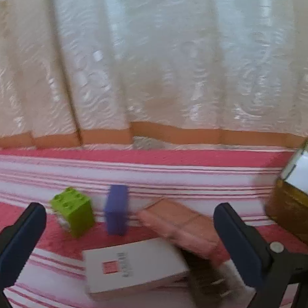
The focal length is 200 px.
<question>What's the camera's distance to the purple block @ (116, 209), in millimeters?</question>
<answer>Roughly 178 millimeters from the viewpoint.</answer>
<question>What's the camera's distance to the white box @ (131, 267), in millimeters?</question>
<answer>Roughly 137 millimeters from the viewpoint.</answer>
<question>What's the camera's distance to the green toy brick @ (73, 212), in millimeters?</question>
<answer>Roughly 177 millimeters from the viewpoint.</answer>
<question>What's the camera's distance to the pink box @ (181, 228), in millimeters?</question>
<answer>Roughly 154 millimeters from the viewpoint.</answer>
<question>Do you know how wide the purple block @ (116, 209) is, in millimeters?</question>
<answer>I'd estimate 23 millimeters.</answer>
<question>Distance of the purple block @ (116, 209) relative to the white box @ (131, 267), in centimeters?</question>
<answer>About 5.6 centimeters.</answer>
